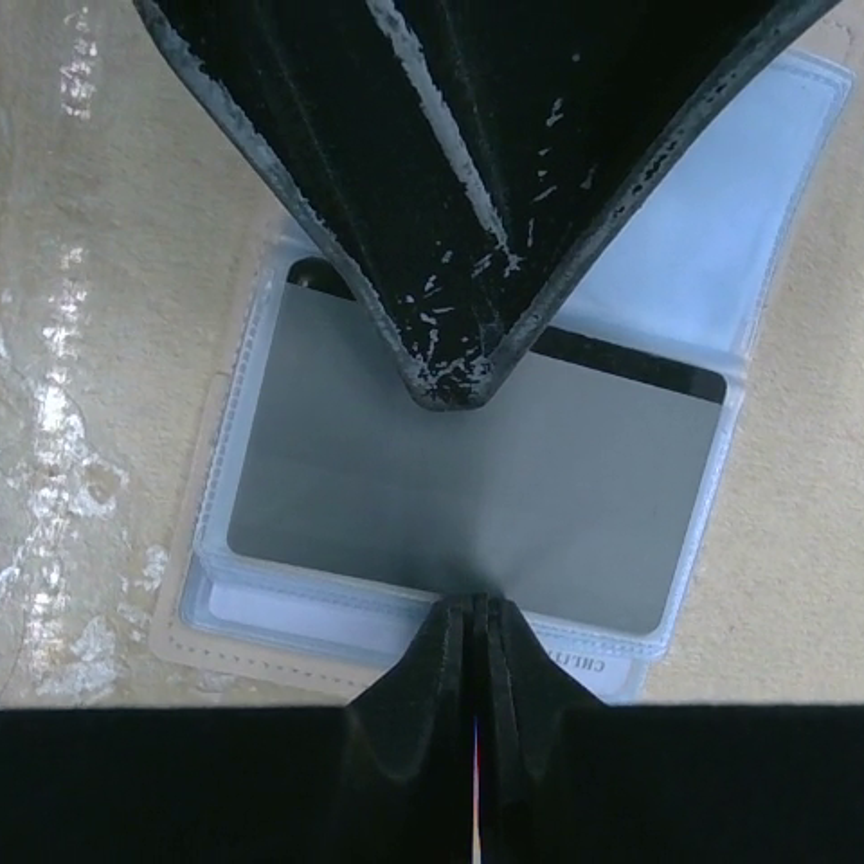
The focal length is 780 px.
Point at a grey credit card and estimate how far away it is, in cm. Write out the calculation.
Location: (519, 499)
Edges: (258, 401), (689, 516)
Apparent size = √((689 − 258)² + (516 − 401)²) = 446 px
Physical size ≈ 9.3 cm
Distance from the camera = focal length × physical size / apparent size = 780 × 9.3 / 446 = 16.3 cm
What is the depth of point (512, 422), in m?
0.16
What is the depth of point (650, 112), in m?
0.09
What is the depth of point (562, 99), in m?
0.09
